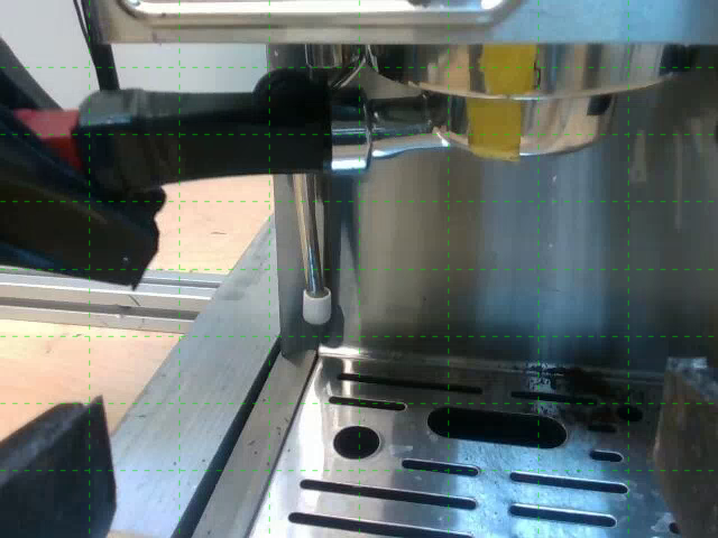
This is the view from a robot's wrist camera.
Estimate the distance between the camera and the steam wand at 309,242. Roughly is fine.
~30 cm
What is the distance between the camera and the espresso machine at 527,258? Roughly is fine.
~29 cm
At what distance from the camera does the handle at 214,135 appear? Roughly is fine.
~21 cm
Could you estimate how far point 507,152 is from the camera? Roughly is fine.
~20 cm
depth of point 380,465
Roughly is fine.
~27 cm
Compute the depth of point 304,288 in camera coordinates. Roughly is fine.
~32 cm
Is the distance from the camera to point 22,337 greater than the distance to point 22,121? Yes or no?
Yes
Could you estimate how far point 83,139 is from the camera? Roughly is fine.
~20 cm
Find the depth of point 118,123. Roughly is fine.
~20 cm
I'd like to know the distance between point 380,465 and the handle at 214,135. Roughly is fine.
~14 cm
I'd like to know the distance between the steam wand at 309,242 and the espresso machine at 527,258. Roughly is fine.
~9 cm
